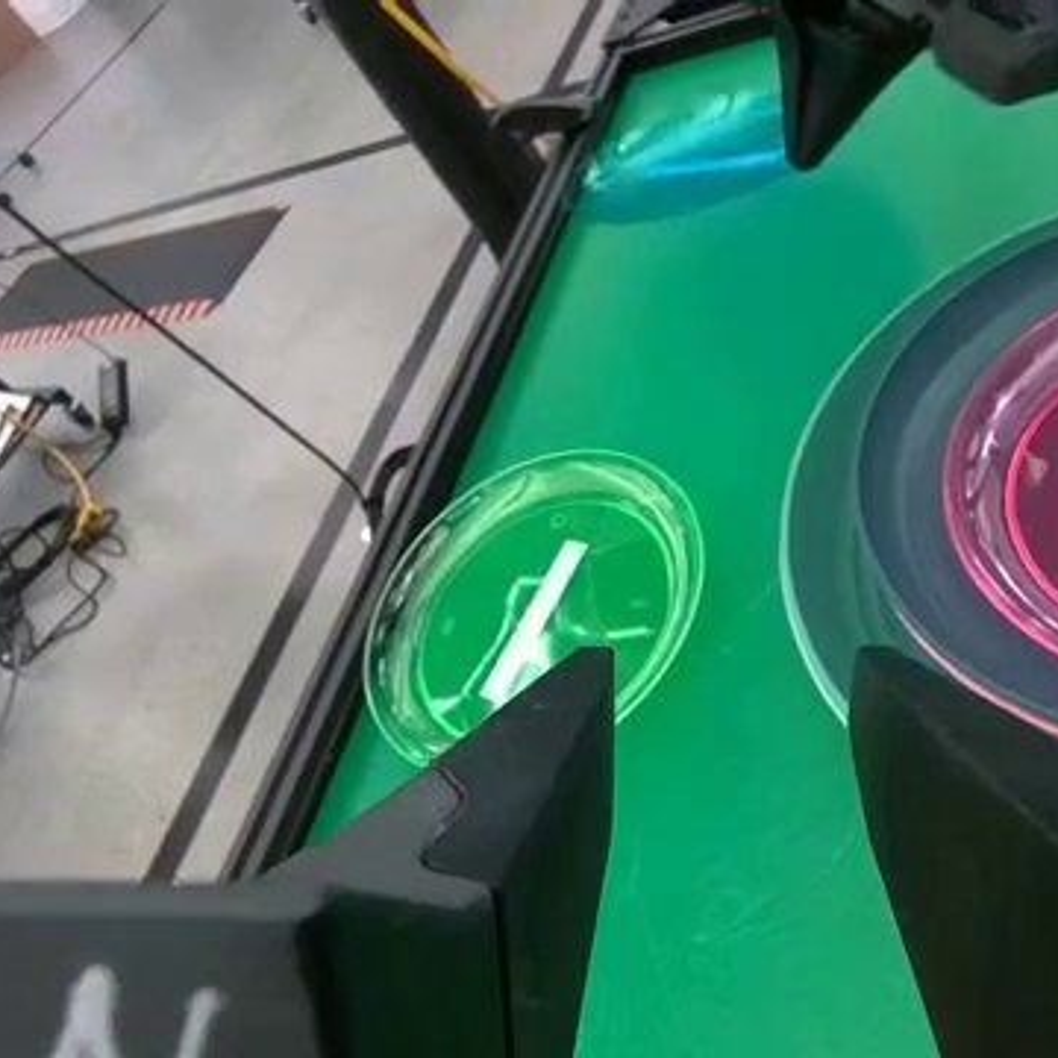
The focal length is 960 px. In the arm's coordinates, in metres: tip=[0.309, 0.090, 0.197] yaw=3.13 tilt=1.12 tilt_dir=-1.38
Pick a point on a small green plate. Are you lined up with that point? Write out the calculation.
Small green plate: at (548, 571)
Spot straight below the gripper: below the picture
Error right in the picture ≈ -0.139 m
Error up in the picture ≈ 0.206 m
Picture right, in the arm's axes = (cos(yaw), sin(yaw)) = (cos(3.13), sin(3.13)) = (-1.000, 0.012)
Picture up, in the arm's axes = (-sin(yaw), cos(yaw)) = (-0.012, -1.000)
Move = error right × picture right + error up × picture up = -0.139 × (-1.000, 0.012) + 0.206 × (-0.012, -1.000) = (0.137, -0.208) m
Target = tip + move = (0.309, 0.090) + (0.137, -0.208) = (0.446, -0.118) m
Length of the move = √(0.137² + (-0.208)²) = 0.249 m
Lined up (within 0.02 m)? 0.249 ≥ 0.02, so no
